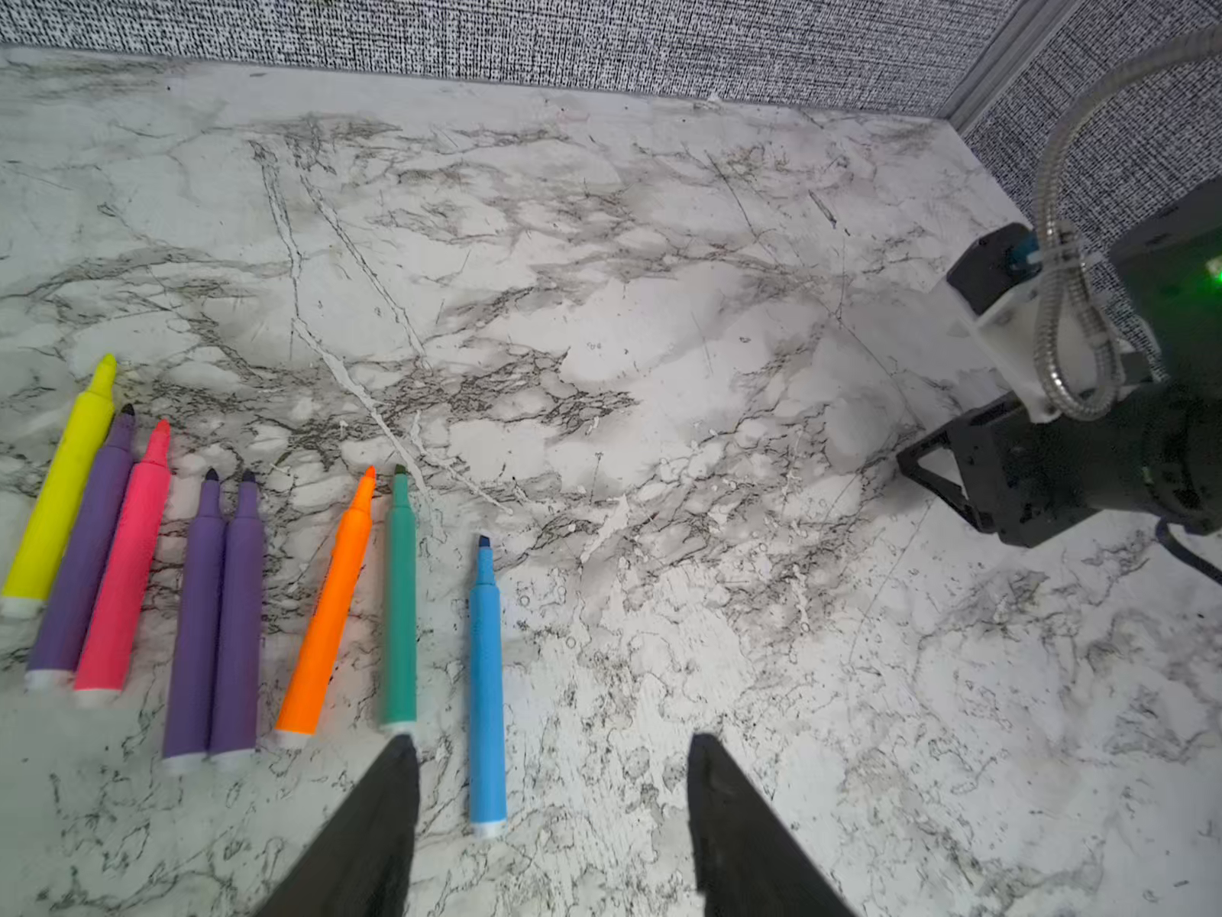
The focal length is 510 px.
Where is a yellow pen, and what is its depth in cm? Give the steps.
Position in the image: (50, 526)
Opposite edges: (15, 616), (113, 358)
Span in pixels = √((113 - 15)² + (616 - 358)²) = 276 px
Physical span ≈ 11.9 cm
Distance = focal length · physical span / span in pixels = 510 · 11.9 / 276 = 22.0 cm
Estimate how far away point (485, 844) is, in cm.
21.7
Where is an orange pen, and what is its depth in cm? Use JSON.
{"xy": [324, 632], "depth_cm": 22.6}
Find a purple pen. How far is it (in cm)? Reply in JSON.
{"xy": [192, 673], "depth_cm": 20.9}
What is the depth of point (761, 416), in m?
0.355
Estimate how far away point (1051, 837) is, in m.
0.274
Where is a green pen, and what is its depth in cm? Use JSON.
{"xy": [401, 644], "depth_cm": 23.1}
